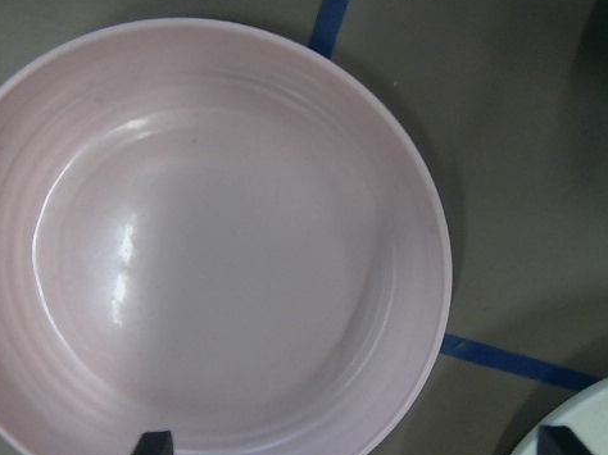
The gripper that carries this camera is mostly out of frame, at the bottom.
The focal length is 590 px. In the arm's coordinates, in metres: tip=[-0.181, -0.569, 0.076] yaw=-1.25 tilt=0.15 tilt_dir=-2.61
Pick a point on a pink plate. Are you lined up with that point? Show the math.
Pink plate: pixel (189, 240)
Where the gripper would land: (328, 316)
Gap right in the picture: about -0.055 m
Gap up in the picture: about 0.034 m
Picture right, in the arm's axes = (cos(yaw), sin(yaw)) = (cos(-1.25), sin(-1.25)) = (0.315, -0.949)
Picture up, in the arm's axes = (-sin(yaw), cos(yaw)) = (0.949, 0.315)
Move = gap right * picture right + gap up * picture up = -0.055 * (0.315, -0.949) + 0.034 * (0.949, 0.315) = (0.015, 0.063) m
Goal = tip + move = (-0.181, -0.569) + (0.015, 0.063) = (-0.166, -0.506) m
Length of the move = sqrt(0.015^2 + 0.063^2) = 0.065 m
Lined up (within 0.02 m)? 0.065 >= 0.02, so no
